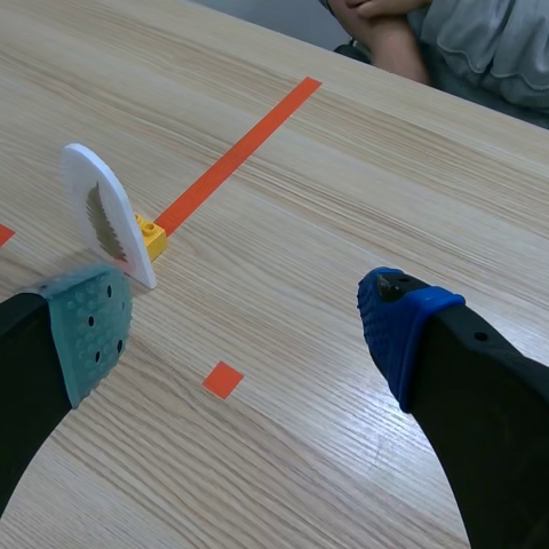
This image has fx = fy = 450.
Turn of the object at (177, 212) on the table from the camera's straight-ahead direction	30°
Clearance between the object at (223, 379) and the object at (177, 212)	0.122 meters
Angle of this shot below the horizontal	56°
